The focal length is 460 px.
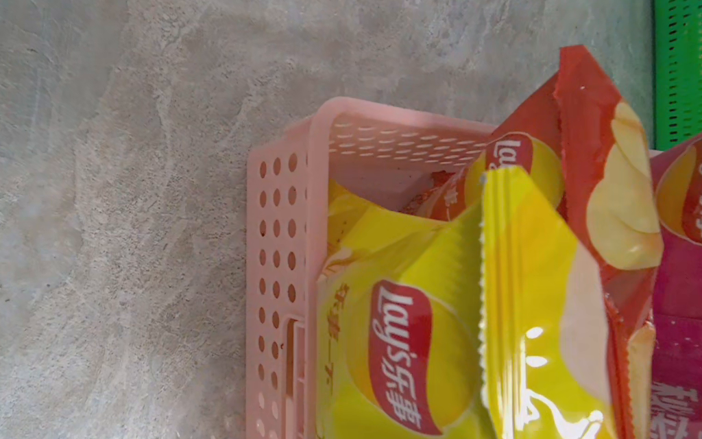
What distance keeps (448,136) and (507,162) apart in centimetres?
5.2

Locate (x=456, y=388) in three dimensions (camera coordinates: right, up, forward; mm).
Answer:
(23, -39, 120)

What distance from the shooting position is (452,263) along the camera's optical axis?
4.52 inches

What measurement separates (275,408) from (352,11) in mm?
243

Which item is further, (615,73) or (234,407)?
(615,73)

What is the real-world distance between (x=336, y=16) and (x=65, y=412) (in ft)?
0.91

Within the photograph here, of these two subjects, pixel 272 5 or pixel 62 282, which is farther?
pixel 272 5

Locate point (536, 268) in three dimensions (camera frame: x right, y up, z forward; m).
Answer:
(0.038, -0.010, 0.114)

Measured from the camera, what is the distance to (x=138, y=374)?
0.22 m

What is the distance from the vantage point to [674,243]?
0.26 meters

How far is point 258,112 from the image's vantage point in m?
0.28

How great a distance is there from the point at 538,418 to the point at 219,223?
18.6cm

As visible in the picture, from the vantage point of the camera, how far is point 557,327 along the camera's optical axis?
11.8 centimetres

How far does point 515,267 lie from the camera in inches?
4.42

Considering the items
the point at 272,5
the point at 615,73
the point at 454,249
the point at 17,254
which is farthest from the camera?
the point at 615,73

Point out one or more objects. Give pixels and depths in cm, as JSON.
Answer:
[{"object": "yellow bag", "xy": [408, 365], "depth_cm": 12.6}]

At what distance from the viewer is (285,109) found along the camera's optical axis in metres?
0.29

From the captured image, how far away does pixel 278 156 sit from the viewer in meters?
0.23
